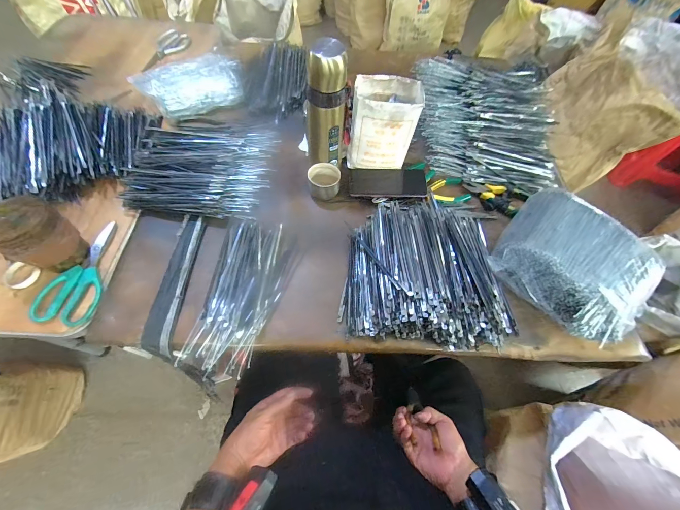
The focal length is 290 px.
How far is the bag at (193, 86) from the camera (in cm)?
70.2
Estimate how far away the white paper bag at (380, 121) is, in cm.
56.9
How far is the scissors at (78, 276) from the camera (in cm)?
48.1
